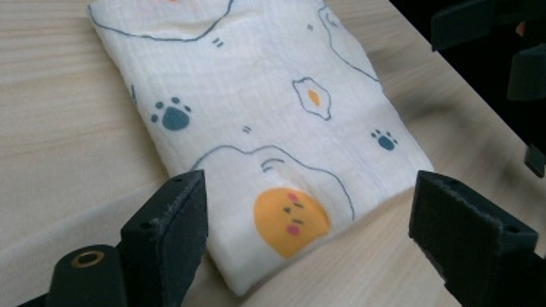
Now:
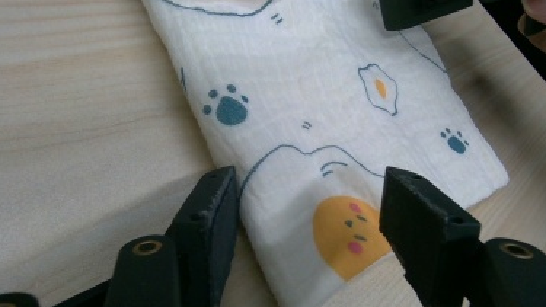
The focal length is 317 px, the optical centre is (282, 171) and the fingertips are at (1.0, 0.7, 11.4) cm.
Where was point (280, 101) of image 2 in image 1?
[221, 109]
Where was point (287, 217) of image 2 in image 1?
[228, 205]
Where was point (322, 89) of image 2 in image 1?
[260, 99]
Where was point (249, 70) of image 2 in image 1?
[193, 85]
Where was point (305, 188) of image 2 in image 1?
[246, 181]
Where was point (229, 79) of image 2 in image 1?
[174, 92]
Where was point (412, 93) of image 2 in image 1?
[344, 101]
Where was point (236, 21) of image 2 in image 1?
[180, 45]
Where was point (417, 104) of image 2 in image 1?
[348, 109]
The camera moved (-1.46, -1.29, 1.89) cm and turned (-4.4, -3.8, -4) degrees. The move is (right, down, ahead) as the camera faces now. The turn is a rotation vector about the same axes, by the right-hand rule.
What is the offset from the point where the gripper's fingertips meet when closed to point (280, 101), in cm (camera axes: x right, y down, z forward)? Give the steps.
Match in image 1: (221, 109)
Lens distortion: small
Corrected for the turn = (221, 109) rotated by (4.4, 3.8, 4) degrees = (247, 81)
Disparity in x = 247 − 280 = -33 px
Pixels from centre = 247 − 282 = -35 px
Depth = (focal length × move right − pixels from centre × move ahead) / disparity = (317 × (-1.46) − (-35) × 1.89) / (-33) = (-462.82 − (-66.15)) / (-33) = -396.67 / (-33) = 12.0 cm
Right of the camera = (x − centre x) × depth / focal length = (280 − 282) × 12.0 / 317 = -0.1 cm
Down from the camera = (y − centre y) × depth / focal length = (101 − 171) × 12.0 / 317 = -2.6 cm
From the fingertips = (right, down, depth) − fingertips = (-0.1, -2.6, 12.0) − (1.0, 0.7, 11.4) = (-1.1, -3.3, 0.6) cm
Is that point where the fingertips would close? no
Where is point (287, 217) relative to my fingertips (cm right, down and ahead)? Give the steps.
Match in image 1: (228, 205)
Lens distortion: small
Corrected for the turn = (228, 205) rotated by (4.4, 3.8, 4) degrees = (248, 177)
Disparity in y = 177 − 217 = -40 px
Pixels from centre = 177 − 171 = 6 px
Depth = (focal length × move down − pixels from centre × move ahead) / disparity = (317 × (-1.29) − 6 × 1.89) / (-40) = (-408.93 − 11.34) / (-40) = -420.27 / (-40) = 10.5 cm
Right of the camera = (x − centre x) × depth / focal length = (287 − 282) × 10.5 / 317 = 0.2 cm
Down from the camera = (y − centre y) × depth / focal length = (217 − 171) × 10.5 / 317 = 1.5 cm
From the fingertips = (right, down, depth) − fingertips = (0.2, 1.5, 10.5) − (1.0, 0.7, 11.4) = (-0.8, 0.8, -0.9) cm
Is that point where the fingertips would close? yes
